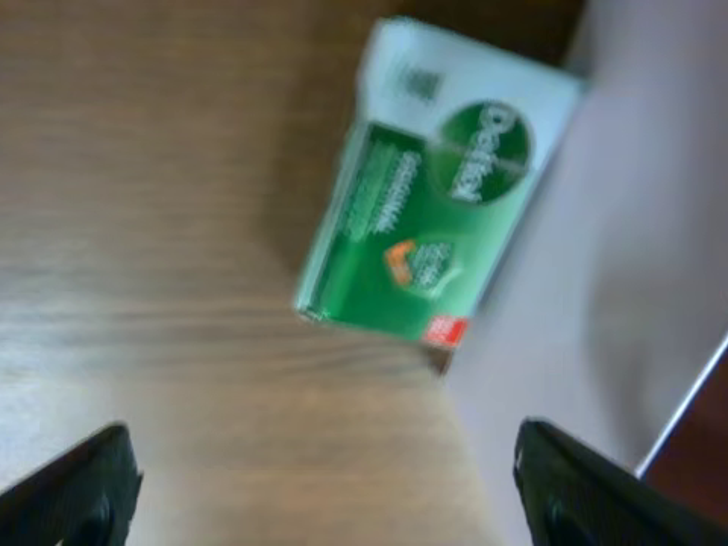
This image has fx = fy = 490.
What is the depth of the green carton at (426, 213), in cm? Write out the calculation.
Real size ≈ 8.3 cm
Endpoints: (387, 331), (482, 45)
Size in the image = sqrt((482 - 387)^2 + (331 - 45)^2) = 301 px
Distance = focal length * real size / size in the image = 490 * 8.3 / 301 = 13.5 cm
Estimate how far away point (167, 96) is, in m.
0.15
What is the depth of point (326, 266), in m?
0.14
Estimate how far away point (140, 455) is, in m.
0.21
